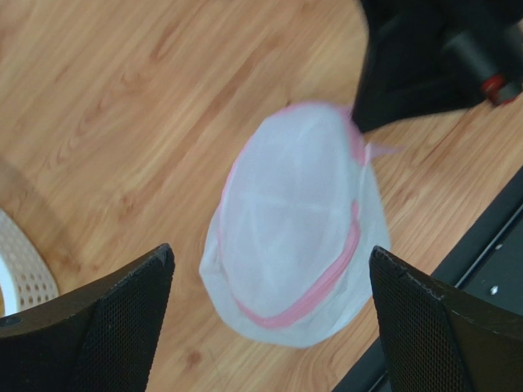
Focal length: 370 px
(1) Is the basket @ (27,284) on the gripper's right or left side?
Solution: Relative to the end effector, the basket @ (27,284) falls on the left.
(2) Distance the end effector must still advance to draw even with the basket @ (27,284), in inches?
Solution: The forward distance from the fingertips along the gripper's pointing direction to the basket @ (27,284) is 3 inches.
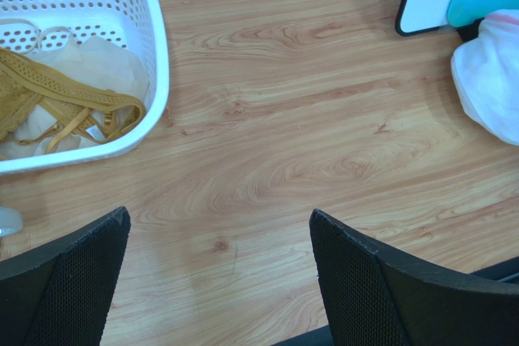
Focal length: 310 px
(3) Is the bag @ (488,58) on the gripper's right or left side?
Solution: Relative to the end effector, the bag @ (488,58) falls on the right.
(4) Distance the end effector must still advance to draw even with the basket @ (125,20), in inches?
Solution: The forward distance from the fingertips along the gripper's pointing direction to the basket is 13 inches.
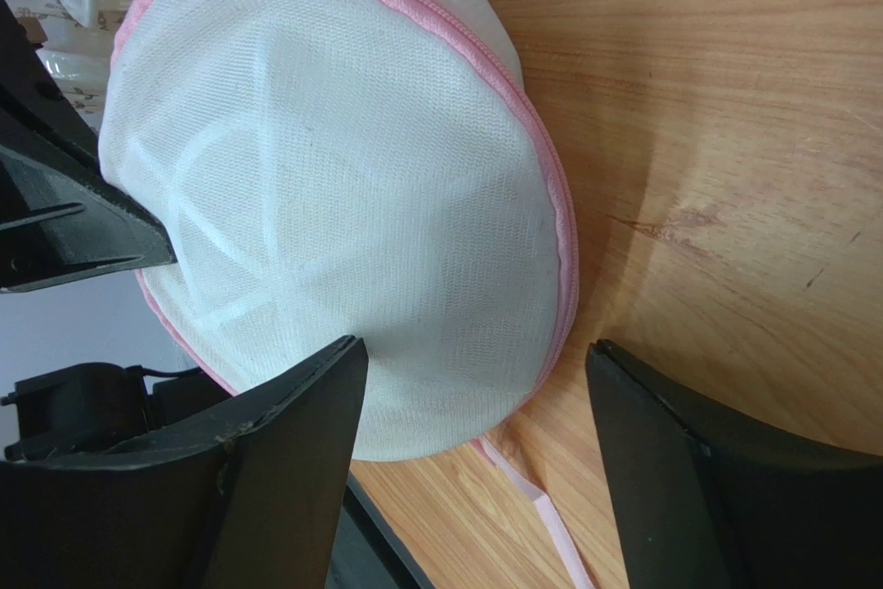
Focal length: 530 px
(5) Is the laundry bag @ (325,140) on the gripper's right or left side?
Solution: Relative to the end effector, the laundry bag falls on the left.
